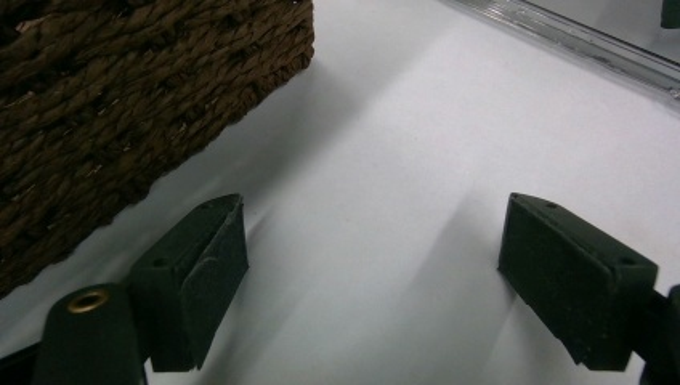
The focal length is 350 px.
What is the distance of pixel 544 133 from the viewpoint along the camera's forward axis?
0.124m

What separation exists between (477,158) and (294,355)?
8.5 centimetres

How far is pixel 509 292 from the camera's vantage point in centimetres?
9.7

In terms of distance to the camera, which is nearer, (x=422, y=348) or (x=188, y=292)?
(x=188, y=292)

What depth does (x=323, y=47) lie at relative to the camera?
14.7 centimetres

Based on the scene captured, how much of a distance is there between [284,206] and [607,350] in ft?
0.279

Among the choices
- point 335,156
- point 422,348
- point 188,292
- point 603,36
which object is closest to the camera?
point 188,292

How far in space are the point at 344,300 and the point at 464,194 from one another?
0.169 ft

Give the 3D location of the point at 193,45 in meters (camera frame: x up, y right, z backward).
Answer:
(0.040, -0.040, -0.095)

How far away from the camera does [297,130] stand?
4.93 inches

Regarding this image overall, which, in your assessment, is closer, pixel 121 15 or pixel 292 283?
pixel 121 15

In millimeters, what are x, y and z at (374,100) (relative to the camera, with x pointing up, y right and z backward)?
(35, 13, -132)

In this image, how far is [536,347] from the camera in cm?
9.1

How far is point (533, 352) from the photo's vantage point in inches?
3.55

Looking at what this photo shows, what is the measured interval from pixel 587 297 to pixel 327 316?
0.060 m

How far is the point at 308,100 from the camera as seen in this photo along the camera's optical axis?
5.21 inches

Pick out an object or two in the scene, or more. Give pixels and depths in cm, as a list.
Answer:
- brown wicker basket (121, 97): 8.8 cm

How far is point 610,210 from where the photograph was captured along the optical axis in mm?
109
